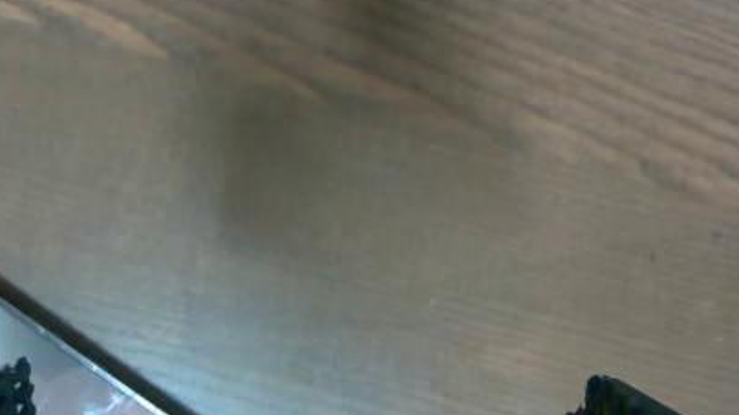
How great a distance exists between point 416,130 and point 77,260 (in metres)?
0.168

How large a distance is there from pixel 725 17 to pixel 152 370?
1.139ft

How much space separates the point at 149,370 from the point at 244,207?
83mm

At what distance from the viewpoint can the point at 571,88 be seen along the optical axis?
1.026 feet

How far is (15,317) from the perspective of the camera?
0.235 meters

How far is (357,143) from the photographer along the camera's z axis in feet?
0.936

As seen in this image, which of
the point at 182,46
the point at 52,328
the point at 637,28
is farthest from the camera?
the point at 637,28

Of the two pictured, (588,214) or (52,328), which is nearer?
(52,328)

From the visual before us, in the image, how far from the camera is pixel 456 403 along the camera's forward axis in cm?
28.3

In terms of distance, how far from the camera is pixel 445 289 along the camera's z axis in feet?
0.943

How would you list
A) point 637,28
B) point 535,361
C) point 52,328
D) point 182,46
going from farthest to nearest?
point 637,28
point 535,361
point 182,46
point 52,328

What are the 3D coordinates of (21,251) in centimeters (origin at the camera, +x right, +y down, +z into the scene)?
(-15.3, 1.9, 24.7)

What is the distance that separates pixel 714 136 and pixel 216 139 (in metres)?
0.259

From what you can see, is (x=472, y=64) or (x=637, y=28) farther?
(x=637, y=28)

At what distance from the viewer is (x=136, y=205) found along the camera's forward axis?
0.852ft

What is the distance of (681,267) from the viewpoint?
316 mm

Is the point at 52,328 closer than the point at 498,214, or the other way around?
the point at 52,328

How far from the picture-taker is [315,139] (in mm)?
281

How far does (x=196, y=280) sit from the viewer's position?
0.861 ft

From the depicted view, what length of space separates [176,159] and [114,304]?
70 millimetres

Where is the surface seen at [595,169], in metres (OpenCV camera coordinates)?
(0.113, -0.020, 0.311)

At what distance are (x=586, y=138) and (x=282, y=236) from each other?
0.162 meters

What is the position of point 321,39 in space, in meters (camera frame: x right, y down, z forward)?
(-0.024, -0.082, 0.286)
